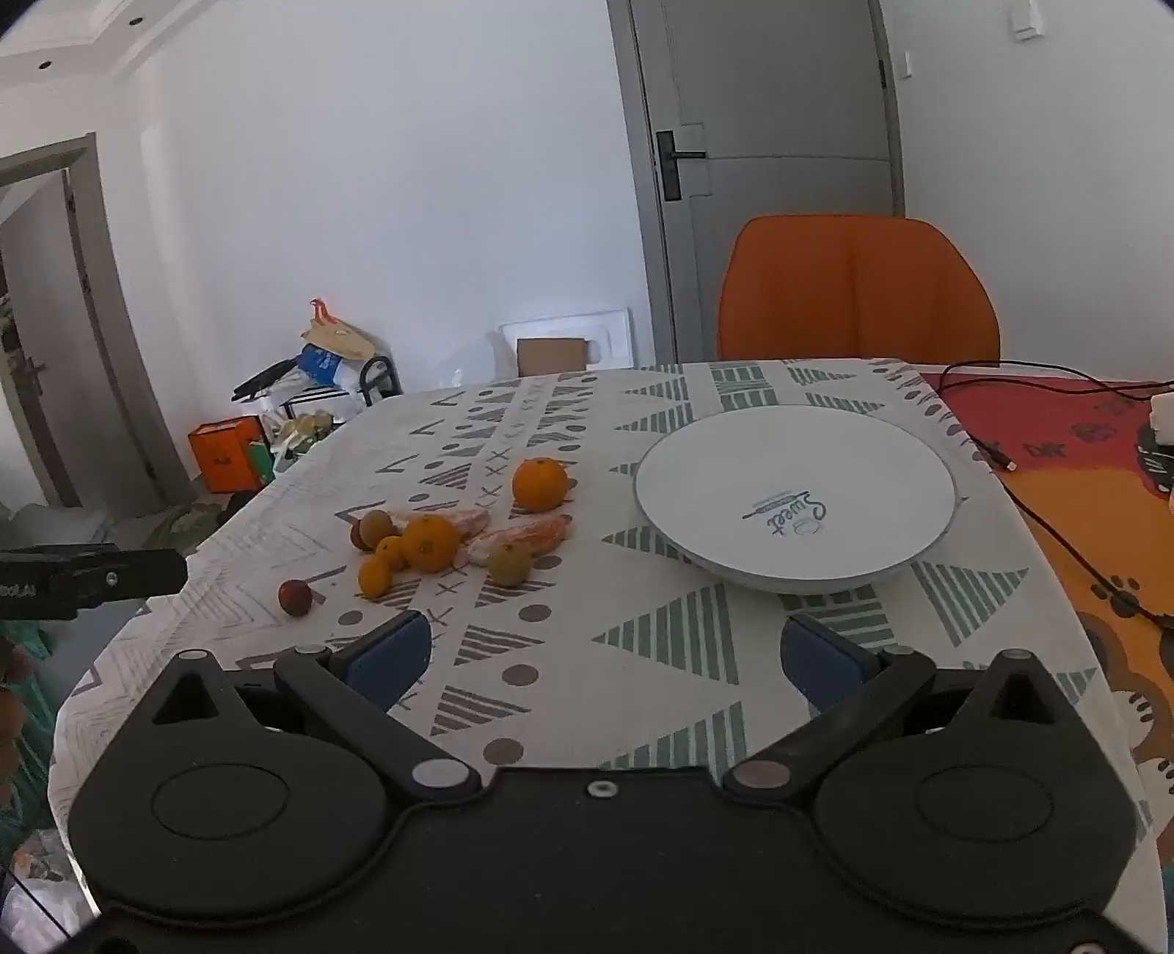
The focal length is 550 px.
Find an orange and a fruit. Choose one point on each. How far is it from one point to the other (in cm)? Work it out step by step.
Orange: at (540, 478), depth ≈ 39.9 cm
Fruit: at (430, 538), depth ≈ 34.8 cm
Gap across the image ≈ 7.9 cm
Depth gap = 39.9 - 34.8 = 5.1 cm
Distance = sqrt(gap across the image^2 + depth gap^2) = sqrt(7.9^2 + 5.1^2) = 9.4 cm
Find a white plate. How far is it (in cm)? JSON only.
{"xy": [797, 498], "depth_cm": 36.7}
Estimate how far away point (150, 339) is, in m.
1.913
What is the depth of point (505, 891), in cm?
3.9
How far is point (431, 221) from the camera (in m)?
1.720
